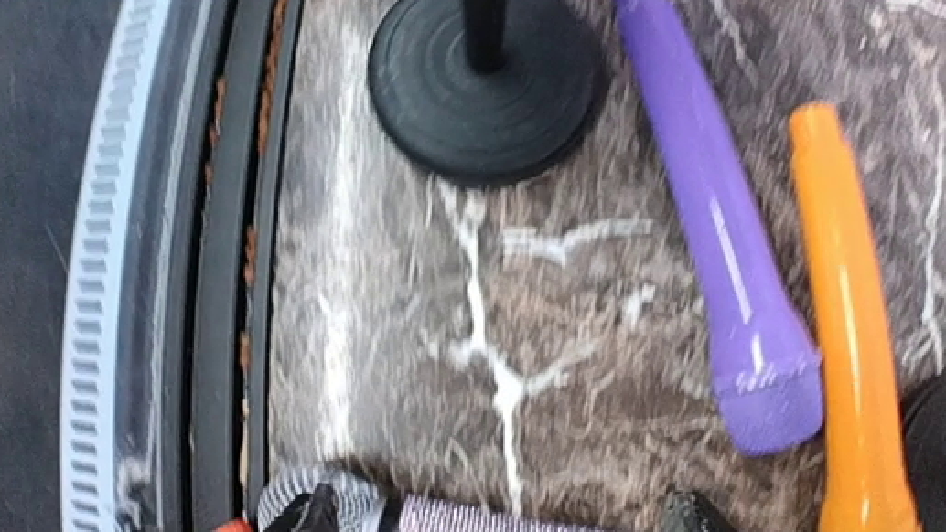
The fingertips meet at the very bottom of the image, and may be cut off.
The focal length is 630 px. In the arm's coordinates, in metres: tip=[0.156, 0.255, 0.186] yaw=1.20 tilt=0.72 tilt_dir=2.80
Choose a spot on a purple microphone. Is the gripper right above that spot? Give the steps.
Purple microphone: pixel (763, 361)
Spot straight below the gripper: (510, 437)
Error right in the image ≈ 0.099 m
Error up in the image ≈ 0.029 m
Image right, in the arm's axes = (cos(yaw), sin(yaw)) = (cos(1.20), sin(1.20)) = (0.362, 0.932)
Image up, in the arm's axes = (-sin(yaw), cos(yaw)) = (-0.932, 0.362)
Move = error right * image right + error up * image up = 0.099 * (0.362, 0.932) + 0.029 * (-0.932, 0.362) = (0.009, 0.103) m
New position = tip + move = (0.156, 0.255) + (0.009, 0.103) = (0.165, 0.358) m
Length of the move = sqrt(0.009^2 + 0.103^2) = 0.103 m
Lined up (within 0.02 m)? 0.103 >= 0.02, so no
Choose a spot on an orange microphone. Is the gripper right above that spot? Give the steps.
Orange microphone: pixel (870, 527)
Spot straight below the gripper: (510, 437)
Error right in the image ≈ 0.148 m
Error up in the image ≈ -0.045 m
Image right, in the arm's axes = (cos(yaw), sin(yaw)) = (cos(1.20), sin(1.20)) = (0.362, 0.932)
Image up, in the arm's axes = (-sin(yaw), cos(yaw)) = (-0.932, 0.362)
Move = error right * image right + error up * image up = 0.148 * (0.362, 0.932) + (-0.045) * (-0.932, 0.362) = (0.096, 0.122) m
New position = tip + move = (0.156, 0.255) + (0.096, 0.122) = (0.252, 0.377) m
Length of the move = sqrt(0.096^2 + 0.122^2) = 0.155 m
Lined up (within 0.02 m)? 0.155 >= 0.02, so no
